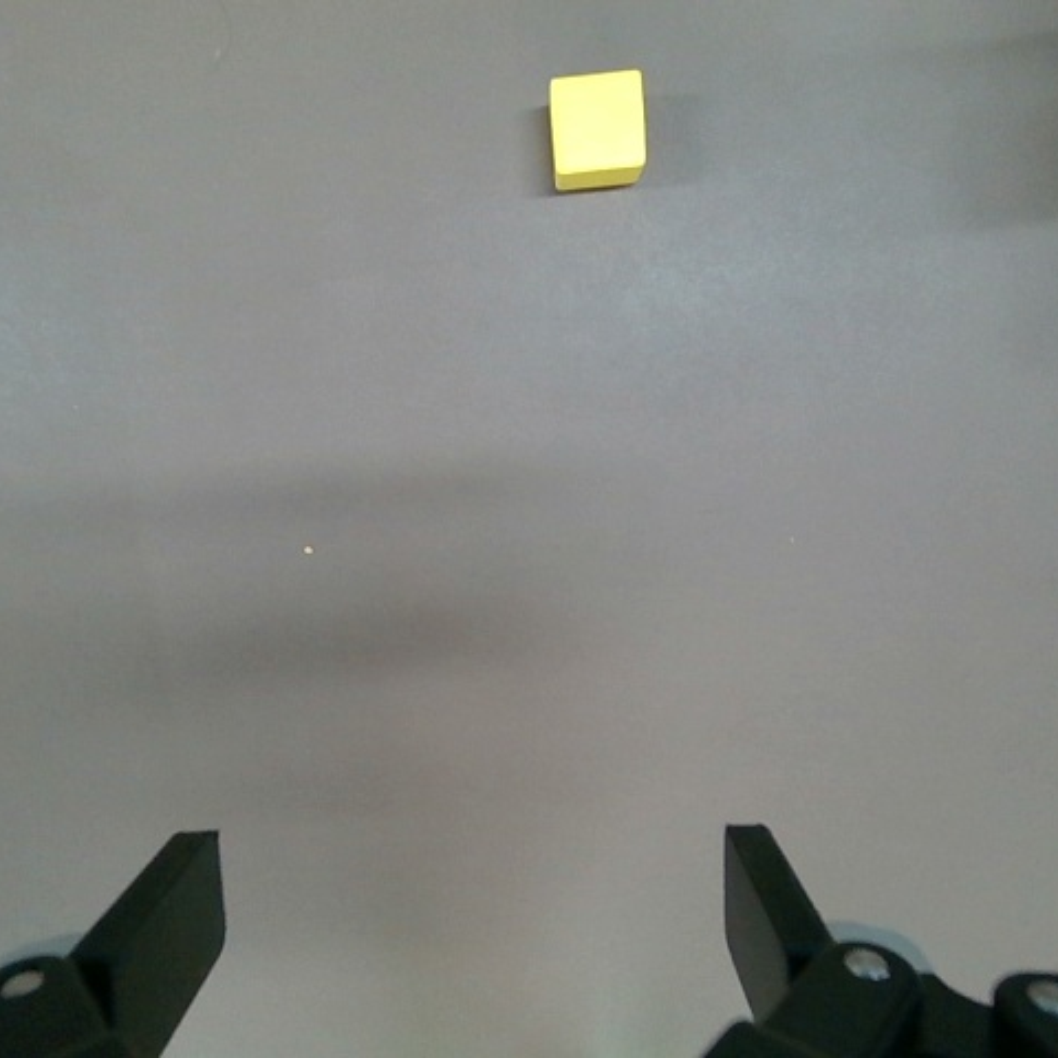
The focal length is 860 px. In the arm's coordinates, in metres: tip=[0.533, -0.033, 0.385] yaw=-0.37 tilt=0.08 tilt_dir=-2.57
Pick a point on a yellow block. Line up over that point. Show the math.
Yellow block: at (596, 109)
Going straight down, the gripper lands at: (536, 515)
Error right in the picture ~ 0.037 m
Error up in the picture ~ 0.228 m
Picture right, in the arm's axes = (cos(yaw), sin(yaw)) = (cos(-0.37), sin(-0.37)) = (0.932, -0.362)
Picture up, in the arm's axes = (-sin(yaw), cos(yaw)) = (0.362, 0.932)
Move = error right * picture right + error up * picture up = 0.037 * (0.932, -0.362) + 0.228 * (0.362, 0.932) = (0.117, 0.199) m
New position = tip + move = (0.533, -0.033) + (0.117, 0.199) = (0.650, 0.166) m
Distance to move = sqrt(0.117**2 + 0.199**2) = 0.231 m
Lined up before moving (within 0.02 m)? 0.231 >= 0.02, so no
